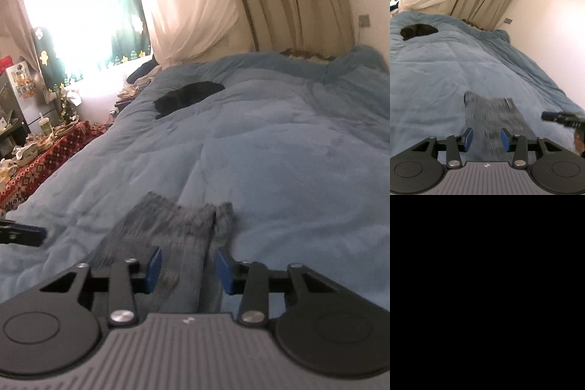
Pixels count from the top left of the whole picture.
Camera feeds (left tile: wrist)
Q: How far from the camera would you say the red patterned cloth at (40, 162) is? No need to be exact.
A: Somewhere near 47 in.
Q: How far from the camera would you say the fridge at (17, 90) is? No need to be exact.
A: Somewhere near 74 in.
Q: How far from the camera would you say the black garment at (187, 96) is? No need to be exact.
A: Somewhere near 42 in.
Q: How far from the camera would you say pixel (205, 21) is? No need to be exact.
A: Somewhere near 53 in.
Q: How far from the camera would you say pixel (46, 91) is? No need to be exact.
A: Somewhere near 85 in.
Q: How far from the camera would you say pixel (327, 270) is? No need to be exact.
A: Somewhere near 7 in.
